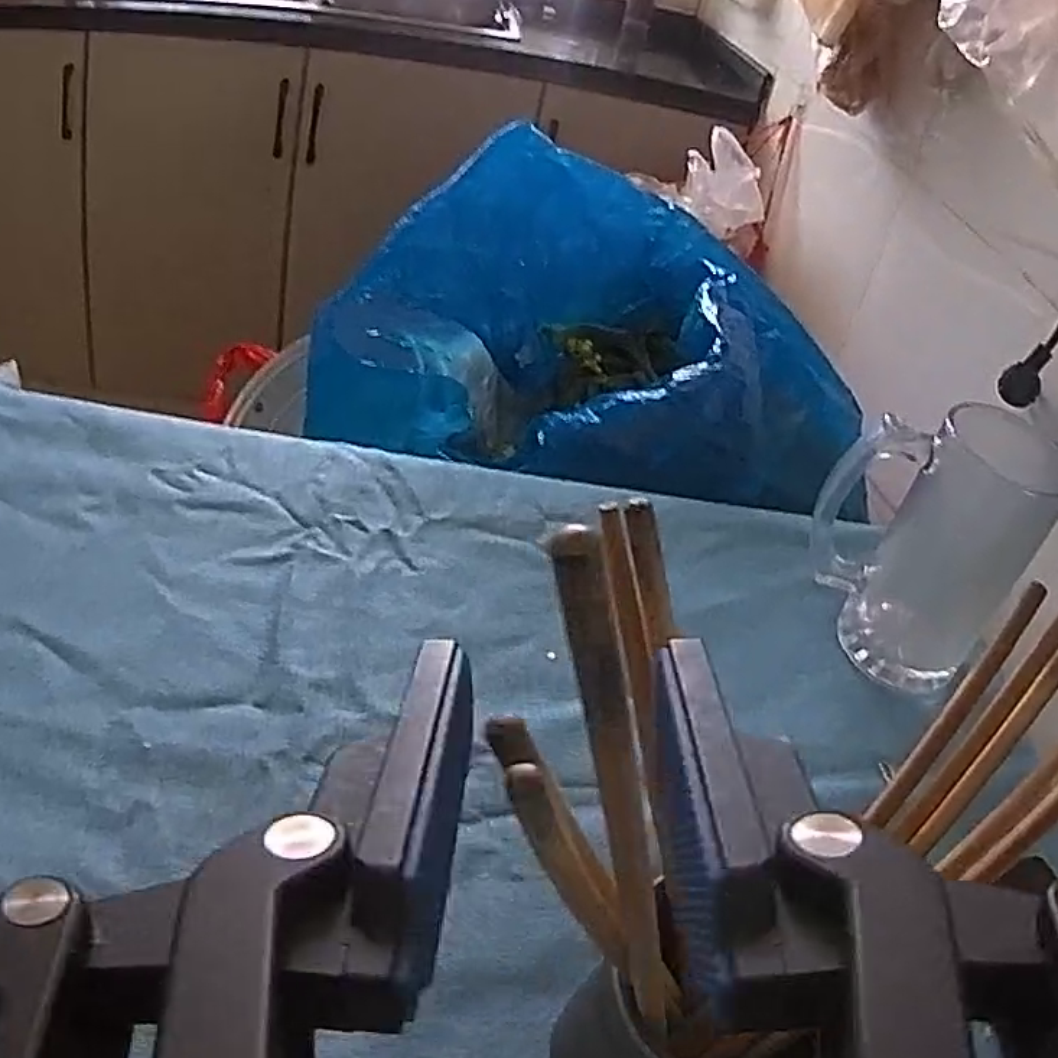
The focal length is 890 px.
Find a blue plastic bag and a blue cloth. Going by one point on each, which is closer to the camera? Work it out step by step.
Blue plastic bag: pixel (432, 354), depth ~ 72.1 cm
Blue cloth: pixel (48, 634), depth ~ 35.7 cm
Compare the depths: 35.7 < 72.1
Closer to the camera: blue cloth
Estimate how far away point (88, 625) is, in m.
0.369
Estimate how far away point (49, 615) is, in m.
0.366
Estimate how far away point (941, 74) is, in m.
0.785
